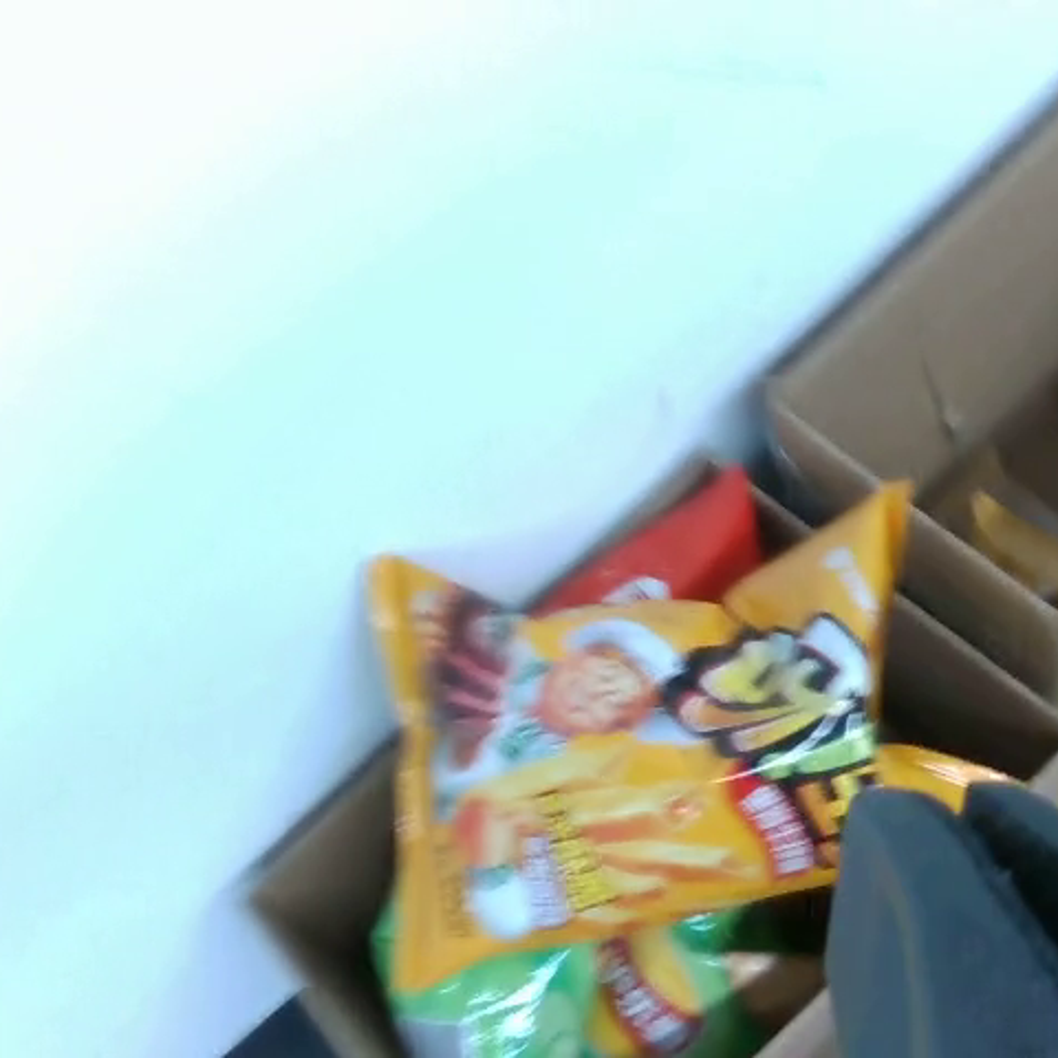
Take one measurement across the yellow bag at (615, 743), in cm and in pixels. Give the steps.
Actual span ≈ 19.5 cm
Edge pixels: (398, 775), (878, 705)
Apparent span = √((878 − 398)² + (775 − 705)²) = 485 px
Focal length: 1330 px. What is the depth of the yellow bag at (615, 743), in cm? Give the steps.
Distance from the camera = focal length × actual span / apparent span = 1330 × 19.5 / 485 = 53.5 cm
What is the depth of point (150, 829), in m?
0.59
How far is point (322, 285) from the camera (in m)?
0.45
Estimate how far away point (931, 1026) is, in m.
0.08
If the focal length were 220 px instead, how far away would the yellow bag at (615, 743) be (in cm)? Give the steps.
Distance from the camera = focal length × actual span / apparent span = 220 × 19.5 / 485 = 8.8 cm
